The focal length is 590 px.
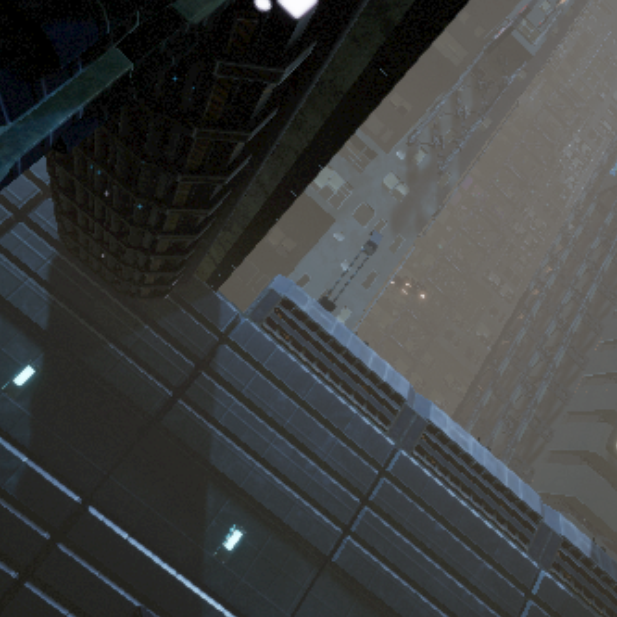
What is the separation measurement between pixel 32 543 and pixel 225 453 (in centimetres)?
470

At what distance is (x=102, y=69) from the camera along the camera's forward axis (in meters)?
3.77

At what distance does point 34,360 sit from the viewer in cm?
1519

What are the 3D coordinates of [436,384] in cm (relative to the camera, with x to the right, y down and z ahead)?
(1368, 785, 6282)

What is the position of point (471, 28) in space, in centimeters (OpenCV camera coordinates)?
(1190, -2038, 4105)

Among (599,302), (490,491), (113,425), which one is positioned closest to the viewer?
(113,425)

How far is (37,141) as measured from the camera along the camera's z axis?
3568 mm

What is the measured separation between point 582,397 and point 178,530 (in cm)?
3122

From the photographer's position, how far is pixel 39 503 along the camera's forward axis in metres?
14.5

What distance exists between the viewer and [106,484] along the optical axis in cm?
1521

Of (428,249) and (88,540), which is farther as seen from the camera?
(428,249)

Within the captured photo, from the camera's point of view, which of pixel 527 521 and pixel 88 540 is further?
pixel 527 521

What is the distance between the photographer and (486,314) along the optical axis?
212 feet

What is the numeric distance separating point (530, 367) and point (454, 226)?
2934cm

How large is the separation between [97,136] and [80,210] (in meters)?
3.51

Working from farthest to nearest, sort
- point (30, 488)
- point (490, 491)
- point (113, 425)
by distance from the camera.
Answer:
point (490, 491) > point (113, 425) > point (30, 488)

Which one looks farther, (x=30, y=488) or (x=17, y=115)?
(x=30, y=488)

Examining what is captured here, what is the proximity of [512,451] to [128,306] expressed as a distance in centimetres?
2873

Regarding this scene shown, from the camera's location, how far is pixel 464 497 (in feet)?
61.1

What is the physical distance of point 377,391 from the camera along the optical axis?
1824 cm

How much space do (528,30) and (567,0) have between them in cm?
460

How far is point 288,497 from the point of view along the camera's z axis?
16358 mm

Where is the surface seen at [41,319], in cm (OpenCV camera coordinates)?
(-658, 22, 1520)
